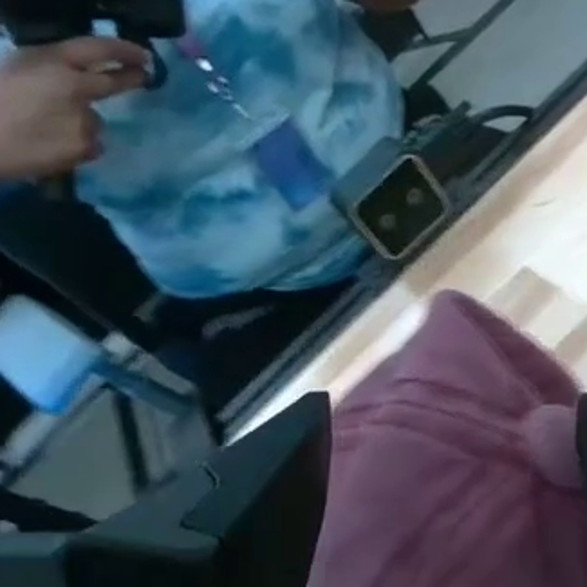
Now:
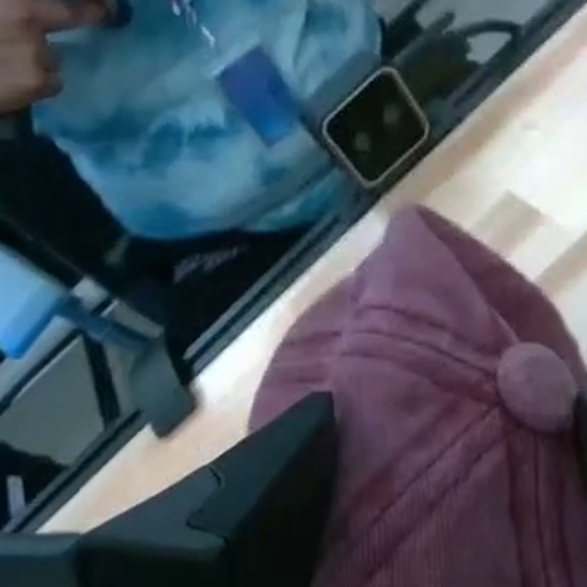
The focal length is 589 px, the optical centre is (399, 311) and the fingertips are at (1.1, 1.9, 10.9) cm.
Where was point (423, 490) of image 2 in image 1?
[451, 550]
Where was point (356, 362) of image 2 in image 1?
[391, 431]
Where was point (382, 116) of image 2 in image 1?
[405, 198]
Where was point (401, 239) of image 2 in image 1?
[435, 321]
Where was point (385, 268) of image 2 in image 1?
[419, 345]
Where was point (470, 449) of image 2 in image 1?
[496, 508]
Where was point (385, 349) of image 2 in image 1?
[419, 420]
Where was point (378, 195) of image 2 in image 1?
[402, 266]
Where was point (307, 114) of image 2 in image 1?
[339, 198]
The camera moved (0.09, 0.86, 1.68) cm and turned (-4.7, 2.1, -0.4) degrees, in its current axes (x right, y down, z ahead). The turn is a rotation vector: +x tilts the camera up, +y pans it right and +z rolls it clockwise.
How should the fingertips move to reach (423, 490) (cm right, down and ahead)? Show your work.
Same point in image 1: (451, 550)
Lens distortion: small
Corrected for the turn = (451, 550) rotated by (4.7, -2.1, 0.4) degrees = (427, 495)
Parallax in y = 495 - 490 = 5 px, too small to triangulate
Depth by eye ≈ 9.3 cm
Right of the camera = (x - centre x) * depth / focal length = (423 - 399) * 9.3 / 589 = 0.4 cm
Down from the camera = (y - centre y) * depth / focal length = (490 - 311) * 9.3 / 589 = 2.8 cm
From the fingertips = (right, down, depth) - fingertips = (0.4, 2.8, 9.3) - (1.1, 1.9, 10.9) = (-0.7, 0.9, -1.6) cm
Is that point where the fingertips would close? yes
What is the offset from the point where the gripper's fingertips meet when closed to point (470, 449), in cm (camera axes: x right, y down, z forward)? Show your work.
Same point in image 1: (496, 508)
Lens distortion: small
Corrected for the turn = (496, 508) rotated by (4.7, -2.1, 0.4) degrees = (471, 455)
Parallax in y = 455 - 449 = 6 px, too small to triangulate
Depth by eye ≈ 9.7 cm
Right of the camera = (x - centre x) * depth / focal length = (470 - 399) * 9.7 / 589 = 1.2 cm
Down from the camera = (y - centre y) * depth / focal length = (449 - 311) * 9.7 / 589 = 2.3 cm
From the fingertips = (right, down, depth) - fingertips = (1.2, 2.3, 9.7) - (1.1, 1.9, 10.9) = (0.1, 0.4, -1.2) cm
Is that point where the fingertips would close? yes
